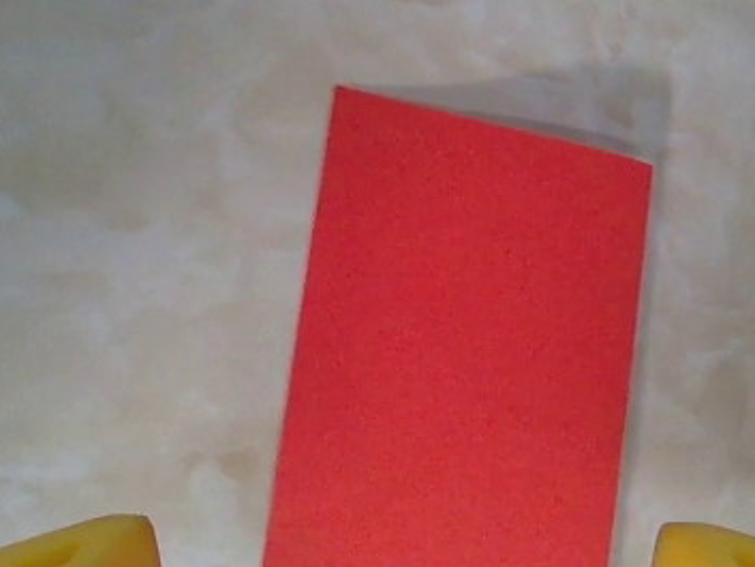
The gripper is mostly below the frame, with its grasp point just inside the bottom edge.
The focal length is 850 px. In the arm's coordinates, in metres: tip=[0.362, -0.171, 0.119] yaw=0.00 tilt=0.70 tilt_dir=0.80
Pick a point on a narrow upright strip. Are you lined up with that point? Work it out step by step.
Narrow upright strip: pixel (456, 420)
Spot straight below the gripper: (162, 418)
Gap right in the picture ≈ 0.076 m
Gap up in the picture ≈ -0.006 m
Picture right, in the arm's axes = (cos(yaw), sin(yaw)) = (cos(0.00), sin(0.00)) = (1.000, 0.000)
Picture up, in the arm's axes = (-sin(yaw), cos(yaw)) = (0.000, 1.000)
Move = gap right × picture right + gap up × picture up = 0.076 × (1.000, 0.000) + (-0.006) × (0.000, 1.000) = (0.076, -0.006) m
Target = tip + move = (0.362, -0.171) + (0.076, -0.006) = (0.438, -0.177) m
Distance to move = √(0.076² + (-0.006)²) = 0.076 m
Lined up (within 0.02 m)? 0.076 ≥ 0.02, so no
